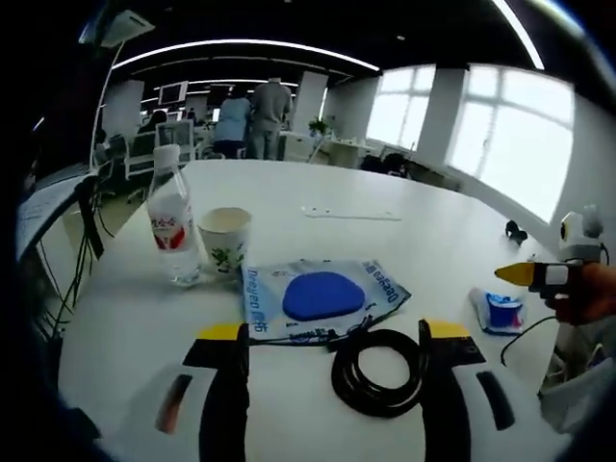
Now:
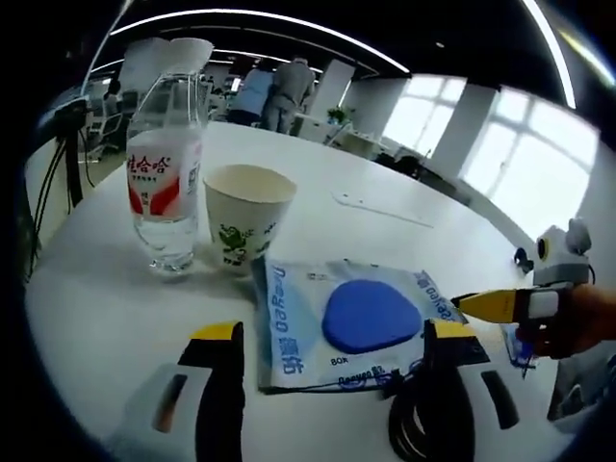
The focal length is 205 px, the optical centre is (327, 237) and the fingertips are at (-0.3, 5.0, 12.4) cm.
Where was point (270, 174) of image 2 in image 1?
[238, 211]
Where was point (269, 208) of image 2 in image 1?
[235, 234]
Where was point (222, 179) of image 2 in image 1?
[208, 221]
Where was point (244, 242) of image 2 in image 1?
[226, 257]
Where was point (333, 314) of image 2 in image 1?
[290, 296]
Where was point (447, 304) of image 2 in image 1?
[390, 283]
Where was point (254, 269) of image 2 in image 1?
[237, 274]
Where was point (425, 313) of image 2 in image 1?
[371, 292]
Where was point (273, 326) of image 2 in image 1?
[247, 304]
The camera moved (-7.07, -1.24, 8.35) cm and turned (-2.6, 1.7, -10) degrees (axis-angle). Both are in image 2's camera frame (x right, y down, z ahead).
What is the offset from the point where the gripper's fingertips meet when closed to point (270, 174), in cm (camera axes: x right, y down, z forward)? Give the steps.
Match in image 1: (238, 211)
Lens distortion: too large to triangulate
Depth by eye: about 17.4 cm
Right of the camera: about -5.1 cm
Down from the camera: about -5.7 cm
From the fingertips = (right, down, depth) - fingertips = (-5.1, -5.7, 17.4) - (-0.3, 5.0, 12.4) = (-4.8, -10.7, 5.0) cm
Between the fingers? no
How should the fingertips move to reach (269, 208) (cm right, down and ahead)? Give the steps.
Match in image 1: (235, 234)
Lens distortion: too large to triangulate
Depth by eye: about 13.4 cm
Right of the camera: about -4.0 cm
Down from the camera: about -2.0 cm
From the fingertips = (right, down, depth) - fingertips = (-4.0, -2.0, 13.4) - (-0.3, 5.0, 12.4) = (-3.7, -7.0, 1.0) cm
Between the fingers? no
